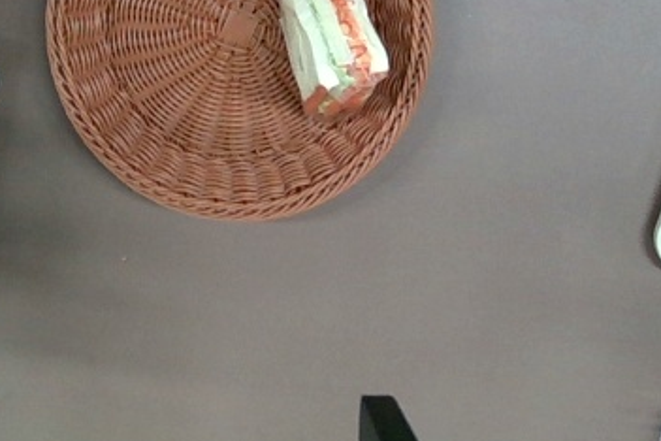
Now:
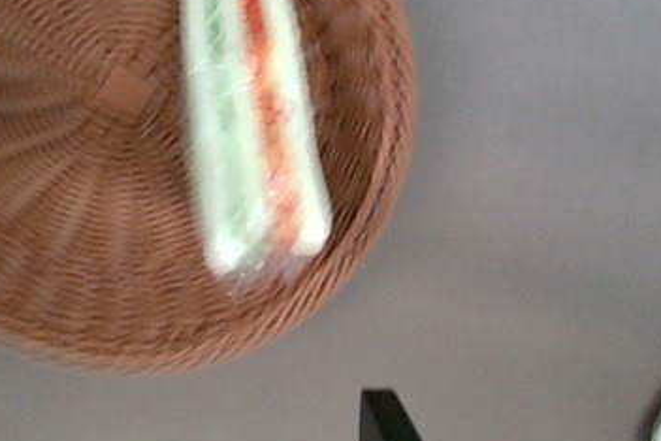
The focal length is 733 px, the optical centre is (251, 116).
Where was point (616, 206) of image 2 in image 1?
[587, 62]
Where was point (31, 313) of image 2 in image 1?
[194, 191]
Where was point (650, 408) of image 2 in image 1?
[651, 211]
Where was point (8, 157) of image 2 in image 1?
[164, 88]
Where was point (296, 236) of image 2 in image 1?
[371, 65]
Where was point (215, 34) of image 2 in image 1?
out of view
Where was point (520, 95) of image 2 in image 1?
out of view
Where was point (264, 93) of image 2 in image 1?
out of view
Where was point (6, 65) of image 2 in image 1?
[157, 24]
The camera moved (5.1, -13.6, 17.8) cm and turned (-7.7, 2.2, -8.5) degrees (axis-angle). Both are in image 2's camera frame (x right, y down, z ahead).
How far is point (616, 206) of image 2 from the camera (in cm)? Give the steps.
In image 1: (587, 62)
Lens distortion: small
Corrected for the turn = (587, 62) rotated by (7.7, -2.2, 8.5) degrees = (570, 12)
Shift in y = 12 - 206 = -194 px
Pixels from centre = 12 - 116 = -104 px
Depth = (focal length * move down - pixels from centre * move ahead) / shift = (733 * (-13.6) - (-104) * 17.8) / (-194) = (-9968.8 - (-1851.2)) / (-194) = -8117.6 / (-194) = 41.8 cm
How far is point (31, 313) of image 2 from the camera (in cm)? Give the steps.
In image 1: (194, 191)
Lens distortion: small
Corrected for the turn = (194, 191) rotated by (7.7, -2.2, 8.5) degrees = (163, 81)
Shift in y = 81 - 313 = -232 px
Pixels from centre = 81 - 116 = -35 px
Depth = (focal length * move down - pixels from centre * move ahead) / shift = (733 * (-13.6) - (-35) * 17.8) / (-232) = (-9968.8 - (-623)) / (-232) = -9345.8 / (-232) = 40.3 cm
